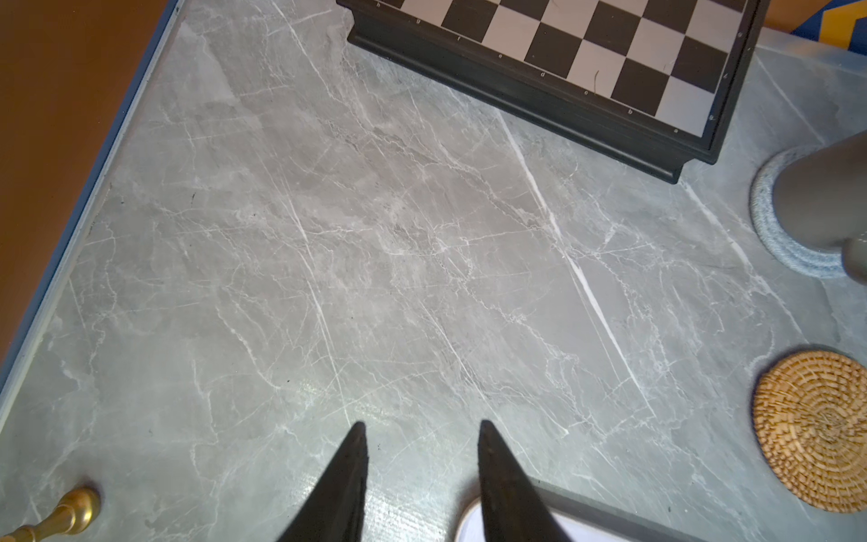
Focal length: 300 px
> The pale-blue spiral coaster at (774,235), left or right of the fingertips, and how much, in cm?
28.4 centimetres to the right
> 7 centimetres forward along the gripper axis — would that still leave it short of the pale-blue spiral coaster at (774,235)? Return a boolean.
True
